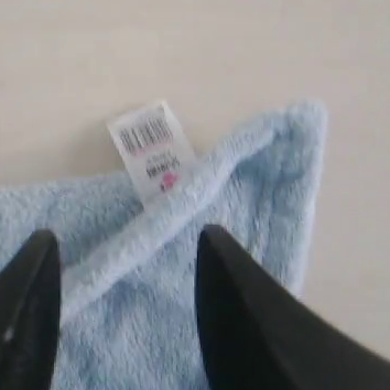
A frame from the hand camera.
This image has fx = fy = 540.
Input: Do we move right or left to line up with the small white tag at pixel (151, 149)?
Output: right
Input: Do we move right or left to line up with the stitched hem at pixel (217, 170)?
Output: right
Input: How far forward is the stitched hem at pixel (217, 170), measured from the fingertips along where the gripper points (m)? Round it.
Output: approximately 0.10 metres
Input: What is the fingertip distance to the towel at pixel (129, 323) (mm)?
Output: approximately 107 millimetres
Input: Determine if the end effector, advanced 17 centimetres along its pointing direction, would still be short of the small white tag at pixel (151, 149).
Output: no
